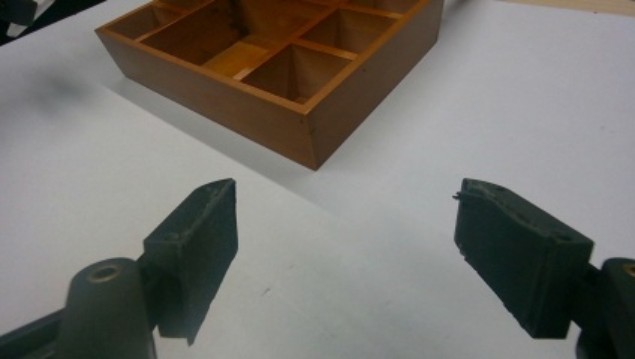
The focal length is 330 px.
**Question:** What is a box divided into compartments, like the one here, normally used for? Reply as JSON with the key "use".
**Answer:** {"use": "sorting and storing small items"}

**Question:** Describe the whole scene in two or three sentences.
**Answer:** A brown wooden box with several open compartments sits on a white surface. Two dark gripper fingers reach in from the left and right sides of the view, with nothing held between them.

**Question:** Identify the one closer to the camera: point (x=219, y=109) or point (x=169, y=267).
**Answer:** Point (x=169, y=267).

**Question:** Along the viewing direction, how far away is the wooden tray at (x=300, y=126)? Round it.
**Answer:** 8 in.

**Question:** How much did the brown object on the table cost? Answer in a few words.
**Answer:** Can't tell from the photo.

